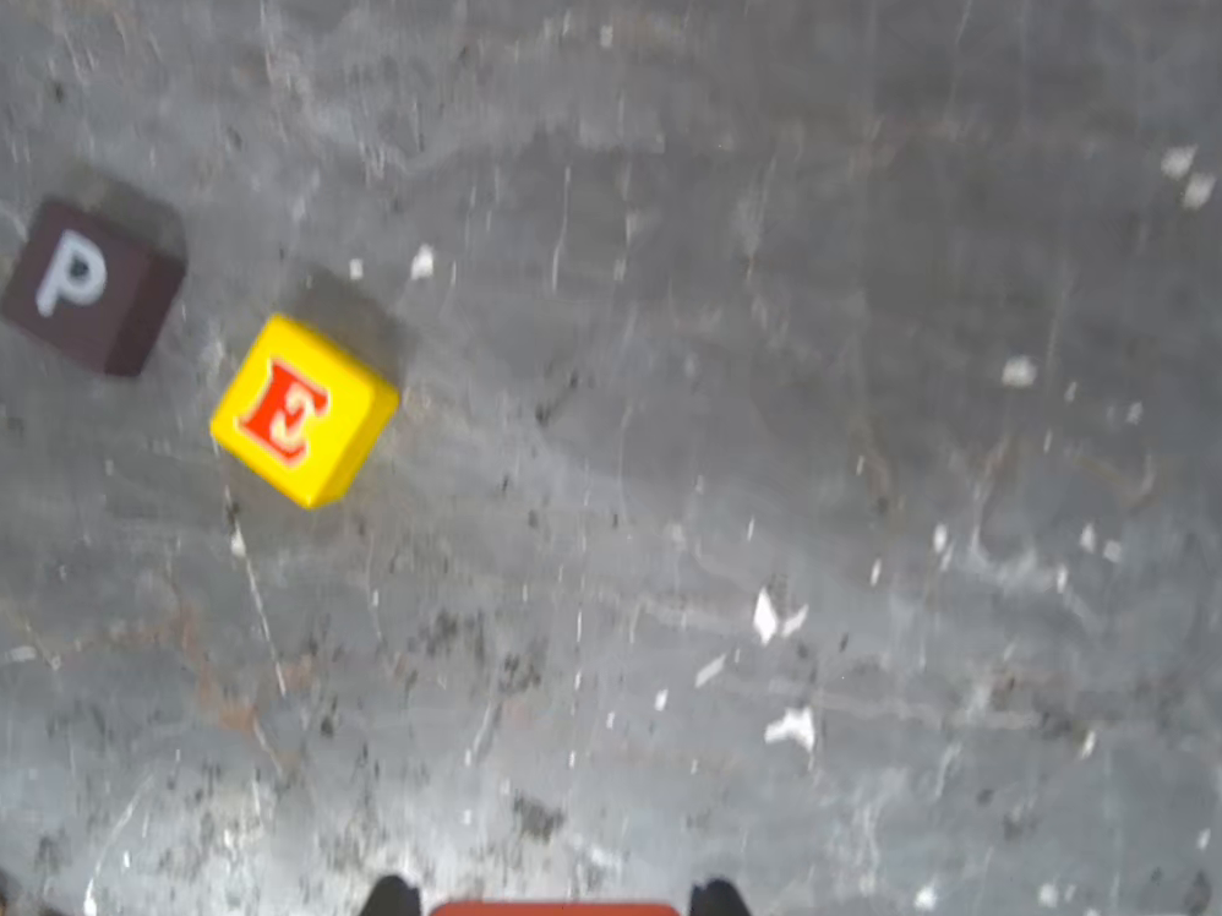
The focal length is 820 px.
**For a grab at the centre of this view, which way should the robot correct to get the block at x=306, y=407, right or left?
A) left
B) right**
A) left

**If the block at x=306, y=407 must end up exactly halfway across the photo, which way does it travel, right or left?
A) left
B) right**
B) right

